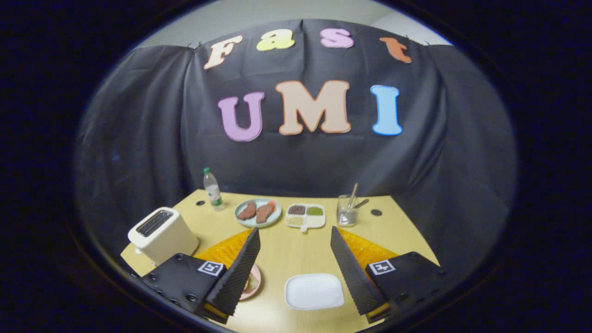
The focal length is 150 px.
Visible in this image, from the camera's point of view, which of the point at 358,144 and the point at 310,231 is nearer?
the point at 310,231

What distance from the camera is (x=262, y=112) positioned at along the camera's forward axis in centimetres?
70.1

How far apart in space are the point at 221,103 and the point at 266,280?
951 millimetres

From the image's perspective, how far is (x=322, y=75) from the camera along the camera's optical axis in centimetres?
60.0

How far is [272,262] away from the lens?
37.7 cm

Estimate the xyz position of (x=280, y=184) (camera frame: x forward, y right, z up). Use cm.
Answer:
(83.5, -10.8, -7.4)

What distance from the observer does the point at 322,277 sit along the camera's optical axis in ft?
1.043

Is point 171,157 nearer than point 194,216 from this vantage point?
No

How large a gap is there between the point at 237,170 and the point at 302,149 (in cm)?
40.3

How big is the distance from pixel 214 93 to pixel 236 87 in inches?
6.00

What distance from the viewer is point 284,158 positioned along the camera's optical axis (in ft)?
2.555

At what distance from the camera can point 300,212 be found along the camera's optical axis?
633 mm

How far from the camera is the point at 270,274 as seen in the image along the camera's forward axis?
331mm

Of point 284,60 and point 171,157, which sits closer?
point 284,60

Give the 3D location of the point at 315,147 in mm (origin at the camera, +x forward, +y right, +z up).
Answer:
(741, 73, 142)

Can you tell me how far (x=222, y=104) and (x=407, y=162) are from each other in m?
1.088

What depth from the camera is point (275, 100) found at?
2.203ft

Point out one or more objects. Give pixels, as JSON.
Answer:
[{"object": "white plate", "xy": [314, 291]}, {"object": "cream toaster", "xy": [162, 235]}]
